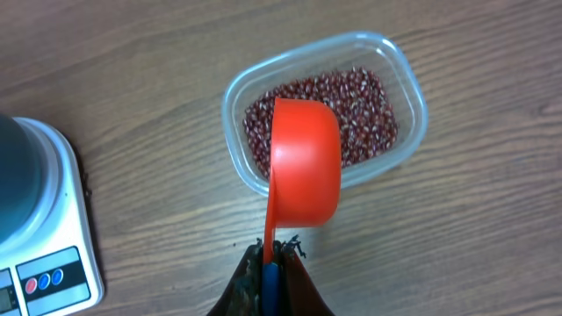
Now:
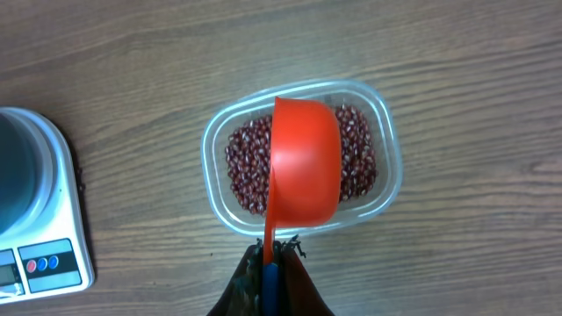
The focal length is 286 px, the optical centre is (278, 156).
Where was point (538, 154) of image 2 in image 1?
[543, 97]
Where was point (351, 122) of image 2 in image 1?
[364, 82]
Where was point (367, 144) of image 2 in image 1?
[383, 100]
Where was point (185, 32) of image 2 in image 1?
[189, 30]
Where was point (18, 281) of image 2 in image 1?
[15, 306]
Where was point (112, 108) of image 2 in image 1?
[119, 109]
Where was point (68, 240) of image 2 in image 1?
[75, 247]
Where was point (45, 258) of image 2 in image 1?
[47, 273]
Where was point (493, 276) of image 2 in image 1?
[532, 222]
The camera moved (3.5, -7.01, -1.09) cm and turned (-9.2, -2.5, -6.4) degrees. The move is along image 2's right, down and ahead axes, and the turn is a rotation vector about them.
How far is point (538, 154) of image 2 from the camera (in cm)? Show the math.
In image 1: (543, 97)
Lens distortion: small
Without the rotation = (543, 97) rotated by (9.2, 2.5, 6.4) degrees = (587, 77)
Disparity in y = 77 - 154 = -77 px
Pixels from centre = 77 - 156 = -79 px
Depth = (focal length · move down - pixels from centre · move ahead) / disparity = (286 · (-7.01) - (-79) · (-1.09)) / (-77) = (-2004.86 - 86.11) / (-77) = -2090.97 / (-77) = 27.2 cm
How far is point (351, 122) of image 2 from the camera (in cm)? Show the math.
In image 1: (364, 82)
Lens distortion: small
Without the rotation = (364, 82) rotated by (9.2, 2.5, 6.4) degrees = (394, 41)
Disparity in y = 41 - 122 = -81 px
Pixels from centre = 41 - 156 = -115 px
Depth = (focal length · move down - pixels from centre · move ahead) / disparity = (286 · (-7.01) - (-115) · (-1.09)) / (-81) = (-2004.86 - 125.35) / (-81) = -2130.21 / (-81) = 26.3 cm
